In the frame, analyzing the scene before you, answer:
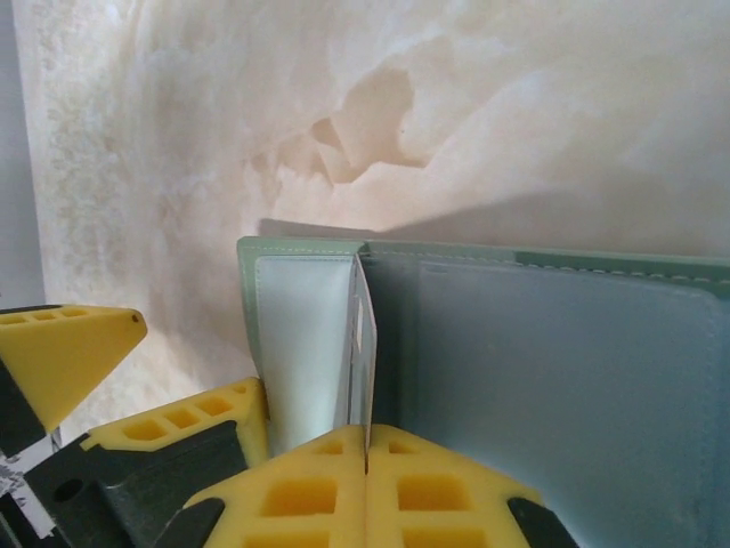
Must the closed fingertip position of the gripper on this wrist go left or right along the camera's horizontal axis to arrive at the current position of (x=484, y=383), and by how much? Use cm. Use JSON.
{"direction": "right", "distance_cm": 2.6}

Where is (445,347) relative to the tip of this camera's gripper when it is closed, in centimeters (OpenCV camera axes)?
(1.8, -1.9, 1.3)

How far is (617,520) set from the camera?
8.2 centimetres

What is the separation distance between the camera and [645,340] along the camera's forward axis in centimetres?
7.6

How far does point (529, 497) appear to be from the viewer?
0.06 metres

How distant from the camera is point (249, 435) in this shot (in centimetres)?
13.7

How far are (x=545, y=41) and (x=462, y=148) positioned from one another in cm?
2.6

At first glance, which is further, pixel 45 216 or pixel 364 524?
pixel 45 216

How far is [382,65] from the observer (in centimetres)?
11.5

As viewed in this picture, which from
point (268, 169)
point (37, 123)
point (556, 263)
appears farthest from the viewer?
point (37, 123)

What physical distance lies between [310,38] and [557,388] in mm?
118

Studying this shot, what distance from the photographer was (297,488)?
7.2 cm

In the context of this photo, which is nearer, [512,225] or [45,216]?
[512,225]

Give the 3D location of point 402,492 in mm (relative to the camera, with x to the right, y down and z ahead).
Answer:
(6, 34, 71)

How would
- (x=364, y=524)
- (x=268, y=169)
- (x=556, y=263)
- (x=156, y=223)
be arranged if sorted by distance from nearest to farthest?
(x=364, y=524), (x=556, y=263), (x=268, y=169), (x=156, y=223)

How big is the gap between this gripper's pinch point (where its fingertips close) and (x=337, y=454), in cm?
1.7

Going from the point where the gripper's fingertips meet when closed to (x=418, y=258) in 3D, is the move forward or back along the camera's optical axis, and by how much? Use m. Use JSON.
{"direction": "forward", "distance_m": 0.018}

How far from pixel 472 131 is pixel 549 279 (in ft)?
0.12

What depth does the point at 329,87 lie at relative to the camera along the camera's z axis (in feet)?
0.43

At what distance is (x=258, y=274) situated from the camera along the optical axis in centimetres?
15.9

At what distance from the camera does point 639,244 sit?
78mm

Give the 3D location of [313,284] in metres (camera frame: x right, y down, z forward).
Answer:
(-0.016, 0.002, 0.138)

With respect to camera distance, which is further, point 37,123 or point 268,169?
point 37,123

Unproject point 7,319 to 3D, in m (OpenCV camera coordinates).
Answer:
(-0.154, 0.017, 0.191)

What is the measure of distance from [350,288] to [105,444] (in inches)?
3.03

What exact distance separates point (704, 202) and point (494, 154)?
1.54 inches

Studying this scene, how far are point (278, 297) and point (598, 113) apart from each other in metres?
0.11
